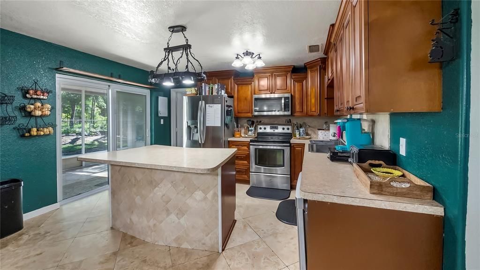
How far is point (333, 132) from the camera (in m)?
3.449
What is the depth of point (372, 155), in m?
1.521
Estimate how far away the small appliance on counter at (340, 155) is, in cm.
191.5
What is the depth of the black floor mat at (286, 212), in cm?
272.1
